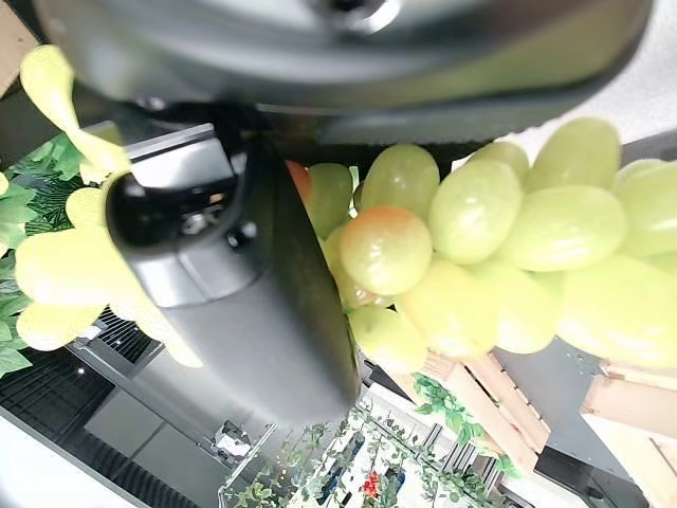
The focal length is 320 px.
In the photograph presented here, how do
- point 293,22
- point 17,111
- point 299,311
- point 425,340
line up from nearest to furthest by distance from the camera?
1. point 293,22
2. point 299,311
3. point 425,340
4. point 17,111

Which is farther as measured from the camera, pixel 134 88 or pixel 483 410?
pixel 483 410

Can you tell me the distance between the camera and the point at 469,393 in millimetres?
715

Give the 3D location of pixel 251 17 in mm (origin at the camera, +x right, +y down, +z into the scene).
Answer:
(-10, -30, 38)

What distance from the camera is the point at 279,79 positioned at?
0.148 feet

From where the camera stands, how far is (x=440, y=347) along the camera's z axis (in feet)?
0.296

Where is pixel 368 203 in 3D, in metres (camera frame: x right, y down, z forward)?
(0.010, -0.018, 0.098)

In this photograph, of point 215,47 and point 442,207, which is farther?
point 442,207

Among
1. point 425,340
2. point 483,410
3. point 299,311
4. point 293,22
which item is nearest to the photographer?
point 293,22

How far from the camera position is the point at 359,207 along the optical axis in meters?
0.106

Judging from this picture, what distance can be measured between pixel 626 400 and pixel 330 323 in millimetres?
478

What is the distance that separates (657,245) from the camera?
0.268ft

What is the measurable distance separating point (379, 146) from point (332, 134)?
3.4 centimetres

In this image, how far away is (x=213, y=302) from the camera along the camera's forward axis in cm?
5.6

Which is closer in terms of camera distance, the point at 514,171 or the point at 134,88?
the point at 134,88

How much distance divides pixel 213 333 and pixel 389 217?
0.157 feet

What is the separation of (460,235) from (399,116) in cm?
4.1

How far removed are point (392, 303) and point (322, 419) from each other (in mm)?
39

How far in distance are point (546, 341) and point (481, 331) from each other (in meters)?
0.023

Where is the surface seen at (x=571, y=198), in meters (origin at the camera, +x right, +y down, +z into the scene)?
(0.059, -0.016, 0.080)

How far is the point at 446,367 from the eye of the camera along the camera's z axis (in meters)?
0.712

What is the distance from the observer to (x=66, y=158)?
17.2cm

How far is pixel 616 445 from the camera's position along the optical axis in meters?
0.417
